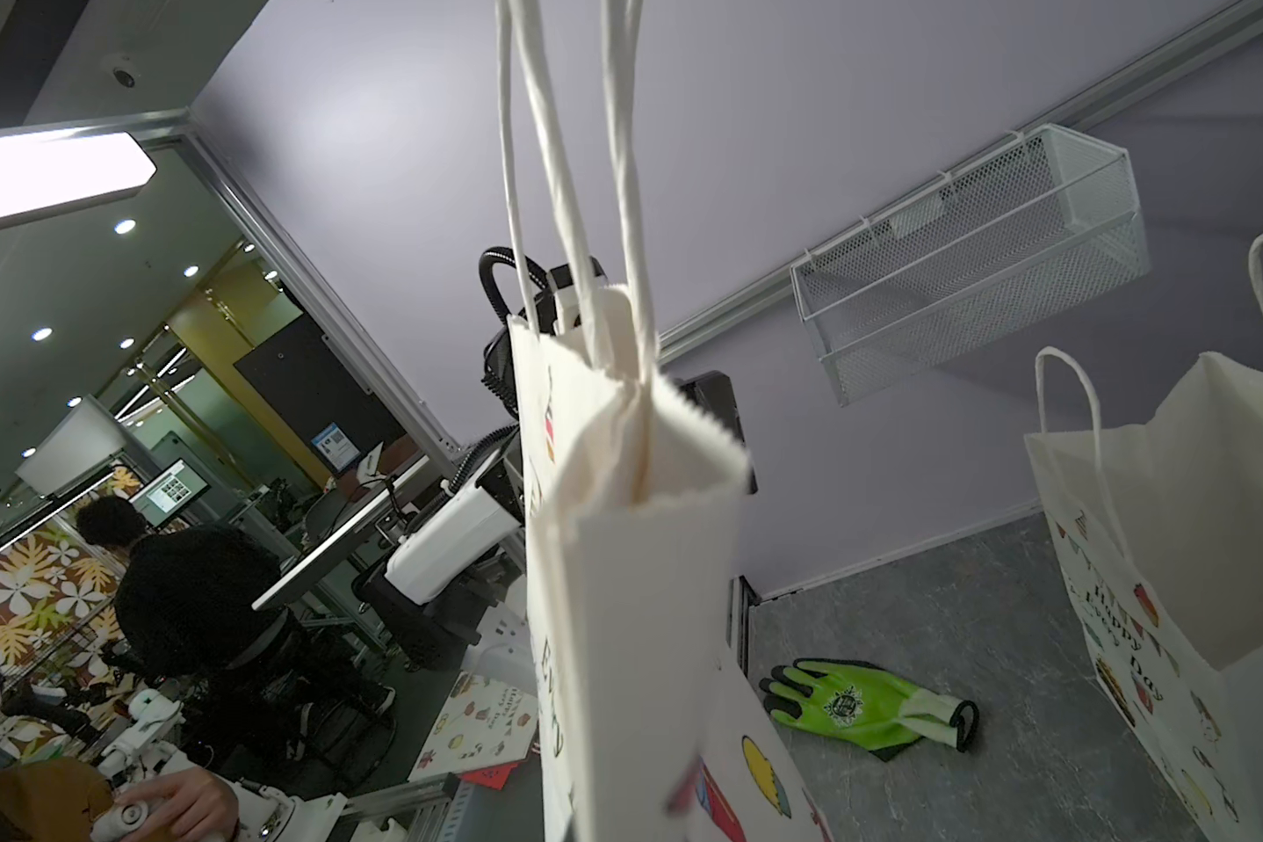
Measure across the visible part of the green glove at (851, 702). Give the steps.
Actual span ≈ 22.1 cm
Edge pixels: (772, 675), (968, 744)
Span in the image = sqrt((968 - 772)^2 + (744 - 675)^2) = 208 px
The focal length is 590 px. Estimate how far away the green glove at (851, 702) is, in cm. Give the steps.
Distance from the camera = focal length * actual span / span in the image = 590 * 22.1 / 208 = 62.7 cm
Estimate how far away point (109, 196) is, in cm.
62.3
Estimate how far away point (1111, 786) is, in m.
0.480
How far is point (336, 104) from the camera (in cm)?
70.0
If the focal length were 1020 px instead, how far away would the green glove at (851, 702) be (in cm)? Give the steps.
Distance from the camera = focal length * actual span / span in the image = 1020 * 22.1 / 208 = 108.4 cm
